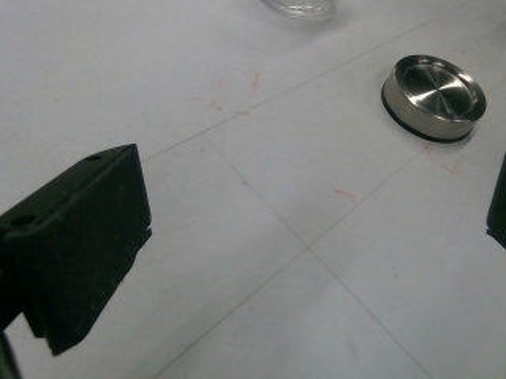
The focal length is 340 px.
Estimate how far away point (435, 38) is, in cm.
32.2
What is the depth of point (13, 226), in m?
0.054
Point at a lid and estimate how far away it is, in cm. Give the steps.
Position in the image: (435, 95)
Opposite edges: (392, 72), (473, 124)
Size in pixels = √((473 − 392)² + (124 − 72)²) = 96 px
Real size ≈ 6.7 cm
Depth = focal length × real size / size in pixels = 340 × 6.7 / 96 = 23.7 cm
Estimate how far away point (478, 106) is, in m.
0.246
